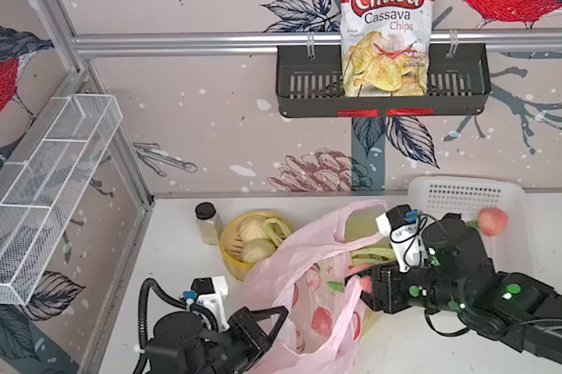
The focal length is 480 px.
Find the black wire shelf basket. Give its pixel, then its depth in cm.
(309, 79), 95.8 cm
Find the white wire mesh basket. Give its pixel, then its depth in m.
(34, 196), 0.800 m
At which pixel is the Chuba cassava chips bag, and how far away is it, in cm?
(386, 46), 87.0 cm
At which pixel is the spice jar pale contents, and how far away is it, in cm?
(208, 221), 107.2 cm
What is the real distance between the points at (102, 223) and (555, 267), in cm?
103.5
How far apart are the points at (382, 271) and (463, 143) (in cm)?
64.0
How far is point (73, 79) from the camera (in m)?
0.958
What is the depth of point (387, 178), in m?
1.254
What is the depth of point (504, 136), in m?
1.181
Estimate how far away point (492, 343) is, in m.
0.568
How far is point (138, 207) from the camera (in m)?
1.266
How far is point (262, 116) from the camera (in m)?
1.116
